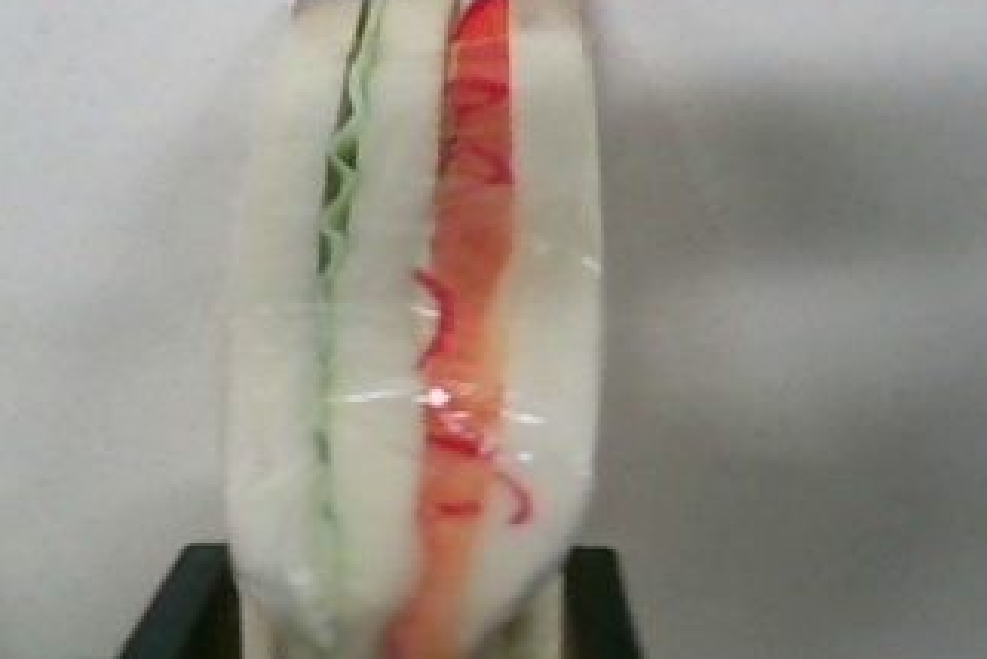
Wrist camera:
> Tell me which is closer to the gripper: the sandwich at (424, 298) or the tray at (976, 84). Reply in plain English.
For the sandwich at (424, 298) versus the tray at (976, 84), the item nearer the tool tip is the sandwich.
